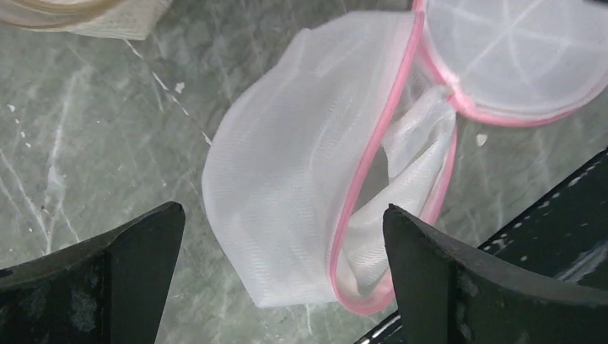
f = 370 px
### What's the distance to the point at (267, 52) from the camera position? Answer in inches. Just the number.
10.9

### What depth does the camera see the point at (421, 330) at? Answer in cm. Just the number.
10.3

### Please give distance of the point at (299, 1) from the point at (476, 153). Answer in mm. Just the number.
185

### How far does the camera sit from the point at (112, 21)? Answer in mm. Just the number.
238

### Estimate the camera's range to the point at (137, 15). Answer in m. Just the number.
0.243

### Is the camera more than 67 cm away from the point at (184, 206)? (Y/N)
N

